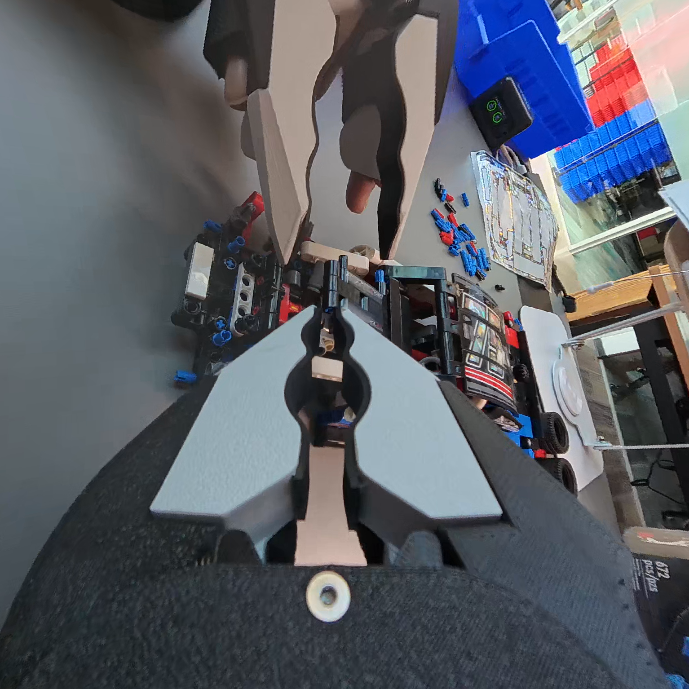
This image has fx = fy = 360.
Q1. I want to know how far point (x=215, y=203) is from the camera. (Unit: cm) Format: JSON
A1. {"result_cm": 19.5}

Q2. From this vantage point, how far off is point (x=1, y=366)? (Unit: cm) Format: JSON
A2. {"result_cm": 11.9}

Q3. does point (x=101, y=271) sit closer to the lens than point (x=188, y=82) does
Format: JSON
A3. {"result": true}

Q4. Camera-to-point (x=50, y=104) range? (Unit: cm) Format: JSON
A4. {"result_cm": 15.0}

Q5. Estimate depth: point (x=488, y=160). (Unit: cm) Format: JSON
A5. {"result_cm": 48.6}

